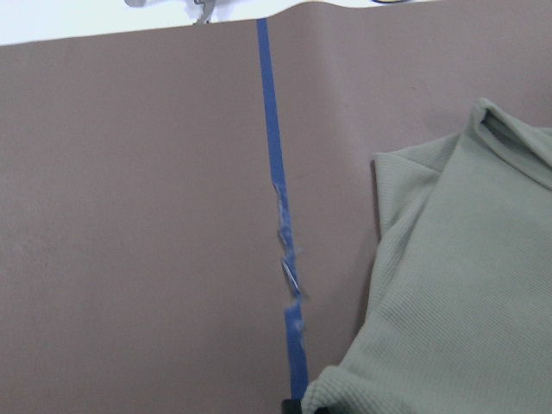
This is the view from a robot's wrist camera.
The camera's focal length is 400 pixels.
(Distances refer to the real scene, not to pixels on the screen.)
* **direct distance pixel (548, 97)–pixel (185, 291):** 0.320 m
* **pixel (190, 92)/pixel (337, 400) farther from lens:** pixel (190, 92)
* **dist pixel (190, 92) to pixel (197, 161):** 0.078 m
